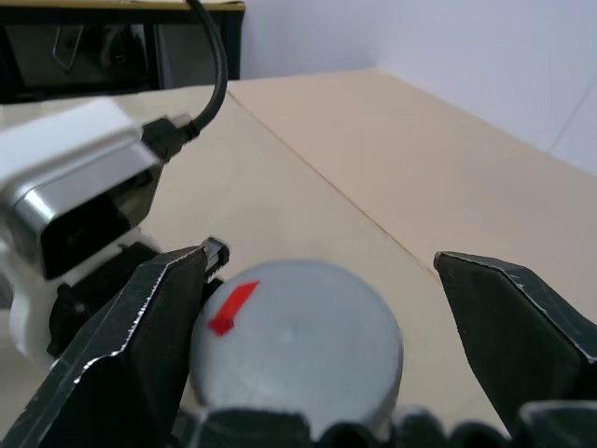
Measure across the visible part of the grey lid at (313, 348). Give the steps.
Actual size ≈ 4.8 cm
Edge pixels: (201, 314), (401, 375)
Size in the image = √((401 - 201)² + (375 - 314)²) = 209 px
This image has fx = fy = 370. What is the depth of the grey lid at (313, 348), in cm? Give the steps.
Depth = focal length · actual size / size in the image = 370 · 4.8 / 209 = 8.5 cm
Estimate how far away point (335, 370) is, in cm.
7.7
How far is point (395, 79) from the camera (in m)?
0.775
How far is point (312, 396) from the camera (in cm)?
7.2
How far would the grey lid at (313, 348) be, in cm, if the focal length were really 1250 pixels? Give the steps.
Depth = focal length · actual size / size in the image = 1250 · 4.8 / 209 = 28.7 cm
